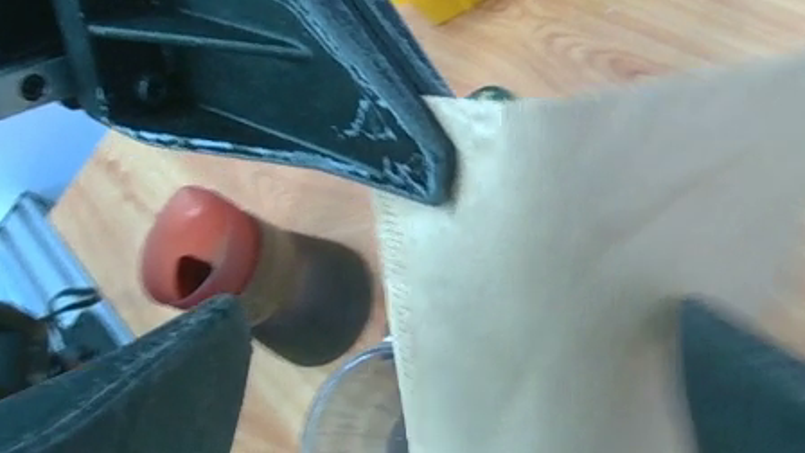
How much left-right adjustment before the fingers are lined up with the filter at (608, 265)? (Unit: inches) Answer in a sentence.
The left-right offset of the filter at (608, 265) with respect to the end effector is 1.2 inches right.
